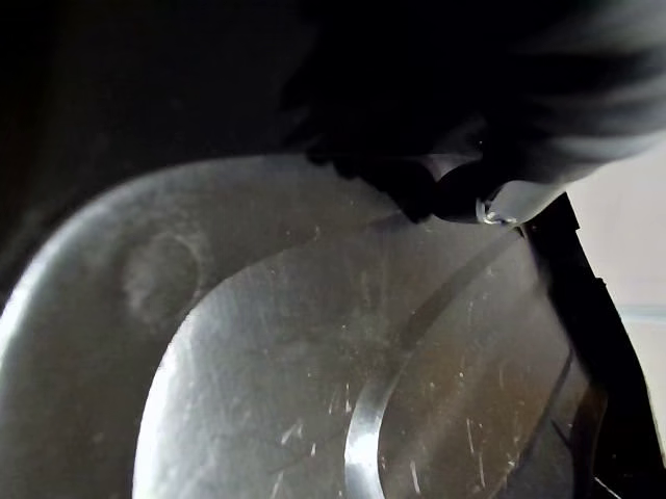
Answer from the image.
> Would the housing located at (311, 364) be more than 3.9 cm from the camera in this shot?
yep
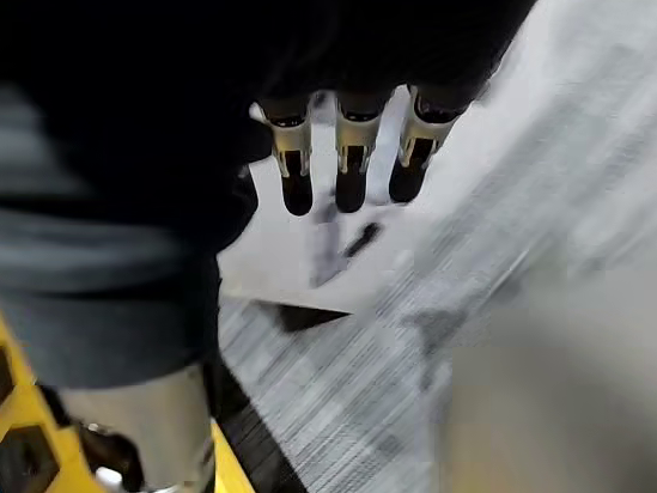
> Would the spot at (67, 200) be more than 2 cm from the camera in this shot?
yep
